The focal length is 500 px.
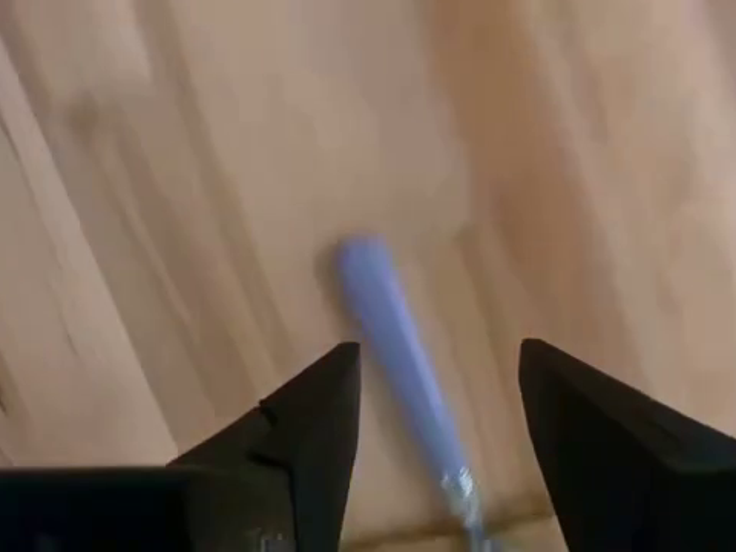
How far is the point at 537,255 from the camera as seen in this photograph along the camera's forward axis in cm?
16.8

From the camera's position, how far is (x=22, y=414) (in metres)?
0.181

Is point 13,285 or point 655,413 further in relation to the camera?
point 13,285

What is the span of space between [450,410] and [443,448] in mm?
14

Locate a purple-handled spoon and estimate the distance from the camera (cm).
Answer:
(394, 361), 17.0 cm

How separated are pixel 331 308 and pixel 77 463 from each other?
0.107m

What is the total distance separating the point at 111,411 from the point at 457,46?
0.173 metres

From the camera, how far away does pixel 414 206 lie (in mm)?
168

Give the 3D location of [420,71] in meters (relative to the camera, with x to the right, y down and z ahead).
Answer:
(0.018, -0.068, 0.164)

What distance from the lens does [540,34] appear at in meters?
0.161

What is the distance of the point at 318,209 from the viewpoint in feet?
0.556

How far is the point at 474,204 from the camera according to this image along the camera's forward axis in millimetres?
167

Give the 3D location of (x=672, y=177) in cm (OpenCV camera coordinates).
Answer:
(10.4, -3.4, 16.3)

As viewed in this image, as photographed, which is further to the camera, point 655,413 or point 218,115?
point 218,115

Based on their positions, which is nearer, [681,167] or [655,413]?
[655,413]

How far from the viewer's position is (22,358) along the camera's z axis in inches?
7.04

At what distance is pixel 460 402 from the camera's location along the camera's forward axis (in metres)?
0.174

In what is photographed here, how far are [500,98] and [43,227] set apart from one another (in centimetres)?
16.0
